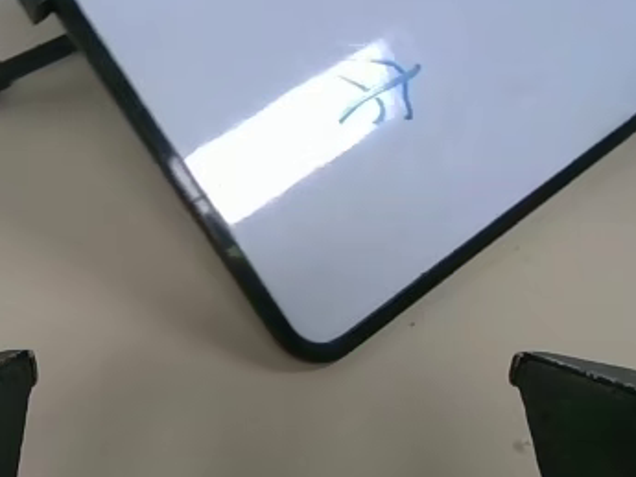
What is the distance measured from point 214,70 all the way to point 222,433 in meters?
0.088

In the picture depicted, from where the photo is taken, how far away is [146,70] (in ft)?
0.576

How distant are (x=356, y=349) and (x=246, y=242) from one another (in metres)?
0.038

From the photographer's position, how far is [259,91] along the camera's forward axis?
0.610ft

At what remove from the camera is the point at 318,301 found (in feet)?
0.579

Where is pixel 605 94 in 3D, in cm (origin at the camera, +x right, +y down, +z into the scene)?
(8.4, -4.2, 23.2)

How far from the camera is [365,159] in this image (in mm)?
193

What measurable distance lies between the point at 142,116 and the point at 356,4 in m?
0.068

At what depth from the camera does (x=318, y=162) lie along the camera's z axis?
0.187 m

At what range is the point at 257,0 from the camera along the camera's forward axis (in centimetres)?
19.2

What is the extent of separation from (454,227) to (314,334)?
1.97 inches

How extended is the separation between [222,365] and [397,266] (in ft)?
0.166

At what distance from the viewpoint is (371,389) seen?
0.559 ft

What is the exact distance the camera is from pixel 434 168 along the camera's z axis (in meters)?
0.200

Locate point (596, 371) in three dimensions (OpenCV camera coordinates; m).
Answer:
(0.033, 0.016, 0.090)

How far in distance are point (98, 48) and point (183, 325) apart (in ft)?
0.232

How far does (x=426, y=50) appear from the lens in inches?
8.23

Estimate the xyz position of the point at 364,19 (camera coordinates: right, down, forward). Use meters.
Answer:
(0.011, -0.058, 0.203)
